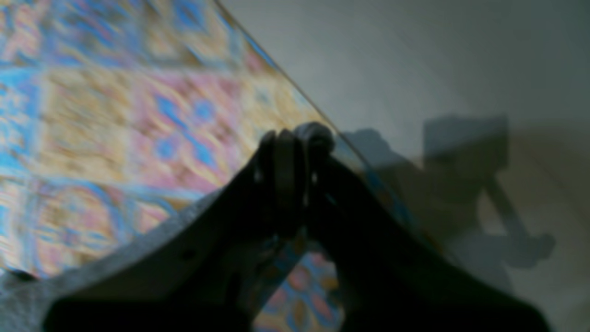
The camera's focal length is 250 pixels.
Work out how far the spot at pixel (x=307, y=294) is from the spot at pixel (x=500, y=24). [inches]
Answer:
~8.8 inches
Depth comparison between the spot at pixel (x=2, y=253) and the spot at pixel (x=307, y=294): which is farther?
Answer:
the spot at pixel (x=2, y=253)
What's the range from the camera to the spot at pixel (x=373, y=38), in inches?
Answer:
~7.1 inches
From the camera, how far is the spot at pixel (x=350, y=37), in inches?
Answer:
~7.2 inches
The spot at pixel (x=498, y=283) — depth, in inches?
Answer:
~6.0 inches
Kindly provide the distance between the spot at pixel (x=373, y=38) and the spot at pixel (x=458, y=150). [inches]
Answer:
~3.9 inches
